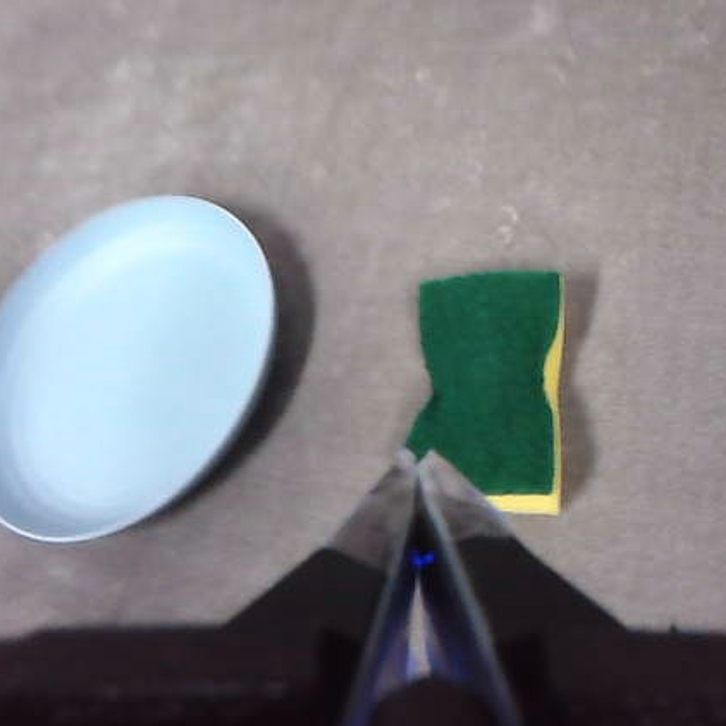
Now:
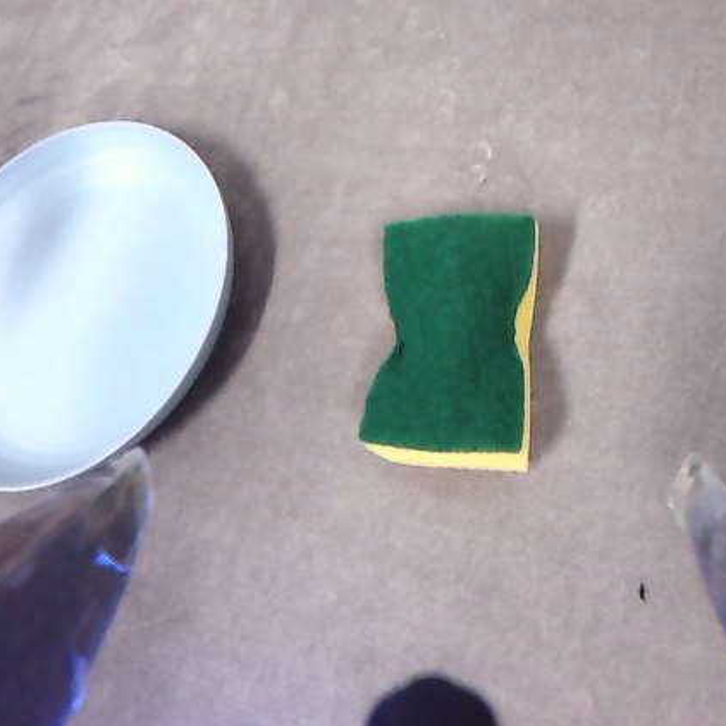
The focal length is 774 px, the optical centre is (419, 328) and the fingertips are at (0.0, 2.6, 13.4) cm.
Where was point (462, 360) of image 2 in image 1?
[495, 408]
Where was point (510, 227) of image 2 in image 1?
[537, 283]
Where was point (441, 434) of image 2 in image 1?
[476, 478]
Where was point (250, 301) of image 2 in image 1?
[291, 359]
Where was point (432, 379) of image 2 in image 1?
[467, 426]
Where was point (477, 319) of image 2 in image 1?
[508, 369]
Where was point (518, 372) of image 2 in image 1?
[548, 418]
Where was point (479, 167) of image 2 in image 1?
[505, 230]
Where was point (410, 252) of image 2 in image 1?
[443, 308]
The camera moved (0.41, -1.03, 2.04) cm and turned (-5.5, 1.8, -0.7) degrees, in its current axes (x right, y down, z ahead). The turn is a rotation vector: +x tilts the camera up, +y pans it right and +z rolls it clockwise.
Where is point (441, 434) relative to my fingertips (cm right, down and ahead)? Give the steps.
In image 1: (476, 478)
Lens distortion: small
Corrected for the turn = (476, 478) rotated by (5.5, -1.8, 0.7) degrees = (450, 402)
Parallax in y = 402 - 434 = -32 px
Pixels from centre = 402 - 328 = 74 px
Depth = (focal length × move down - pixels from centre × move ahead) / parallax = (774 × (-1.03) - 74 × 2.04) / (-32) = (-797.22 - 150.96) / (-32) = -948.18 / (-32) = 29.6 cm
Right of the camera = (x - centre x) × depth / focal length = (441 - 419) × 29.6 / 774 = 0.8 cm
Down from the camera = (y - centre y) × depth / focal length = (434 - 328) × 29.6 / 774 = 4.1 cm
Offset = (right, down, depth) - fingertips = (0.8, 4.1, 29.6) - (0.0, 2.6, 13.4) = (0.8, 1.5, 16.2) cm
Between the fingers? no
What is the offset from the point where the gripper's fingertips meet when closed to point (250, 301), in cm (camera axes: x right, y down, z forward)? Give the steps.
In image 1: (291, 359)
Lens distortion: small
Corrected for the turn = (291, 359) rotated by (5.5, -1.8, 0.7) degrees = (266, 283)
Parallax in y = 283 - 301 = -18 px
Pixels from centre = 283 - 328 = -45 px
Depth = (focal length × move down - pixels from centre × move ahead) / parallax = (774 × (-1.03) - (-45) × 2.04) / (-18) = (-797.22 - (-91.8)) / (-18) = -705.42 / (-18) = 39.2 cm
Right of the camera = (x - centre x) × depth / focal length = (250 - 419) × 39.2 / 774 = -8.6 cm
Down from the camera = (y - centre y) × depth / focal length = (301 - 328) × 39.2 / 774 = -1.4 cm
Offset = (right, down, depth) - fingertips = (-8.6, -1.4, 39.2) - (0.0, 2.6, 13.4) = (-8.6, -4.0, 25.8) cm
Between the fingers? no
